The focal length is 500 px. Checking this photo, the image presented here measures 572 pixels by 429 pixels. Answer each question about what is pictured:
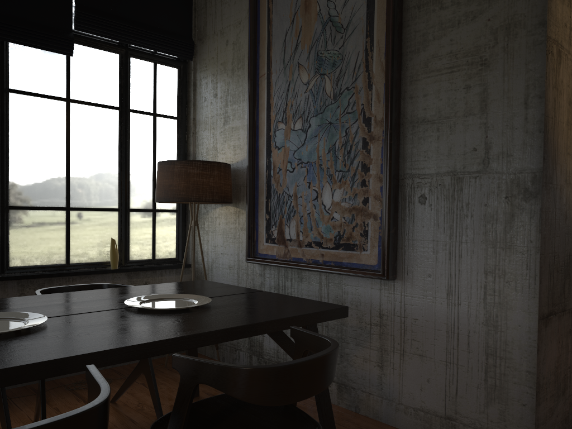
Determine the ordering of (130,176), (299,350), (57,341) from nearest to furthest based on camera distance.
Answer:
(57,341) → (299,350) → (130,176)

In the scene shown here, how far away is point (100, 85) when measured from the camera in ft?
16.2

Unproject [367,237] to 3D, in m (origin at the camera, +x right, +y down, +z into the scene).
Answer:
(0.62, 0.05, 3.78)

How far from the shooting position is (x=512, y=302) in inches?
120

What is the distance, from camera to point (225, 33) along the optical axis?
516 centimetres

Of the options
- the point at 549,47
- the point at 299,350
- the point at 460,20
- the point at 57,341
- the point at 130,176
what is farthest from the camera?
the point at 130,176

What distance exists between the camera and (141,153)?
526 cm

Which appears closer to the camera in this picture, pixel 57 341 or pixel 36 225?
pixel 57 341

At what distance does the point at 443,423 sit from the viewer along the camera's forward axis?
341 cm

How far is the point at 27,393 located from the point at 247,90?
334 centimetres

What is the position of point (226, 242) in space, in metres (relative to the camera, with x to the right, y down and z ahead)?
(-0.62, 0.12, 5.18)

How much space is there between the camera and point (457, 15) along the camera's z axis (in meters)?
3.30

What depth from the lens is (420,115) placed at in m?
3.51

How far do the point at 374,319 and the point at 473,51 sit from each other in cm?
202

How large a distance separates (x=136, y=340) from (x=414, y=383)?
7.18 feet

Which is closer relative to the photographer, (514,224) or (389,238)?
(514,224)

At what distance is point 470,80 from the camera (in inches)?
128

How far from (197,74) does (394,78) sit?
9.02 ft

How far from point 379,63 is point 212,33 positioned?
2.38 m

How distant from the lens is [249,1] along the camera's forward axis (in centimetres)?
467

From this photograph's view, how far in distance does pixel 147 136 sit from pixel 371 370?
333cm

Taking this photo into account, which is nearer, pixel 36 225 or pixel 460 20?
pixel 460 20

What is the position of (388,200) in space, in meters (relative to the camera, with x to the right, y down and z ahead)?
(0.74, -0.21, 3.56)
